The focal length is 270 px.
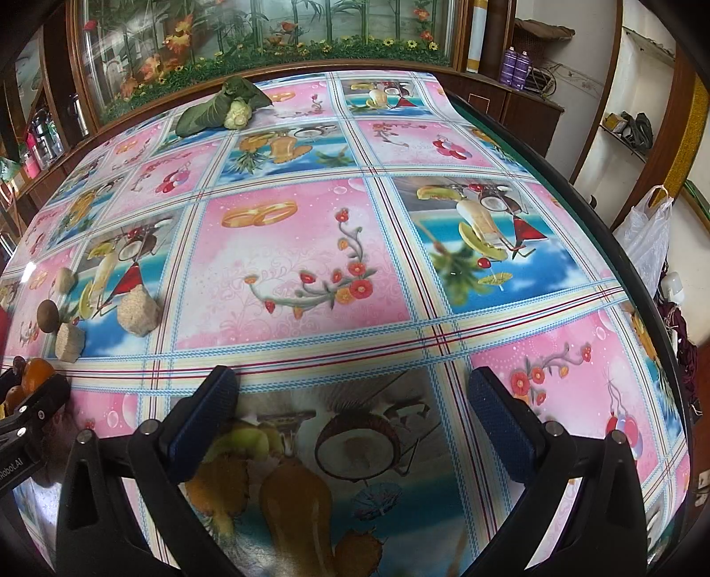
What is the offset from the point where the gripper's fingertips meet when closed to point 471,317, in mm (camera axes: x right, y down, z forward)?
(61, -24, 2)

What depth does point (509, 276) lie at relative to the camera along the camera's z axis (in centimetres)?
14.7

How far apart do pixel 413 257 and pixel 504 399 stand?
0.096m

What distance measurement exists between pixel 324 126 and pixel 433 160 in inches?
5.42

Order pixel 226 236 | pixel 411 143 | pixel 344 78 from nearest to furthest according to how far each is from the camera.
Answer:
1. pixel 226 236
2. pixel 411 143
3. pixel 344 78

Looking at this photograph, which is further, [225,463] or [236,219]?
[236,219]

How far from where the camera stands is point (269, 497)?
0.268ft

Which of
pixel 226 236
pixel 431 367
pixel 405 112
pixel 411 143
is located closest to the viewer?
pixel 431 367

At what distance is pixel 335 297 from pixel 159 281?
0.115m

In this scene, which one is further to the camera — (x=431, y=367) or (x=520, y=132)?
(x=520, y=132)

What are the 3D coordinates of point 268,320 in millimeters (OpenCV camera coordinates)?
(-41, 14, 129)

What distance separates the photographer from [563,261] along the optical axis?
157 mm

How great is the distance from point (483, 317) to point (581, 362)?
7.1cm

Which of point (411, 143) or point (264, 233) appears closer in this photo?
point (264, 233)

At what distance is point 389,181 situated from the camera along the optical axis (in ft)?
0.659

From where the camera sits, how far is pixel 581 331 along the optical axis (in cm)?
12.3

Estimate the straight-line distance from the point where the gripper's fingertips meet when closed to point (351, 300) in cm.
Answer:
3.4

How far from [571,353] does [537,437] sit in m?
0.092

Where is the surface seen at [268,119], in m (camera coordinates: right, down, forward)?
(-0.113, -0.234, 0.304)

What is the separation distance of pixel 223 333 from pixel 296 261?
0.185ft

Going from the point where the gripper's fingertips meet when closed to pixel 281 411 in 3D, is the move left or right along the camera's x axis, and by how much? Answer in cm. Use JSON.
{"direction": "left", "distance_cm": 3.0}

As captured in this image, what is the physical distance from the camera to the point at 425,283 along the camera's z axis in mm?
144

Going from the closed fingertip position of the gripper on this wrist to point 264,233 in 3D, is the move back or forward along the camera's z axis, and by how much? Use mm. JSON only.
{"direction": "forward", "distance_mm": 36}

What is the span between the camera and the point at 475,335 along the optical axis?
12.5 centimetres

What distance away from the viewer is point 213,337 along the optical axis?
0.123 metres

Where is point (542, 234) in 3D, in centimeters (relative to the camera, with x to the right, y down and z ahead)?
(15.0, -4.6, 17.3)

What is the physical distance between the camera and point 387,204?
183 millimetres
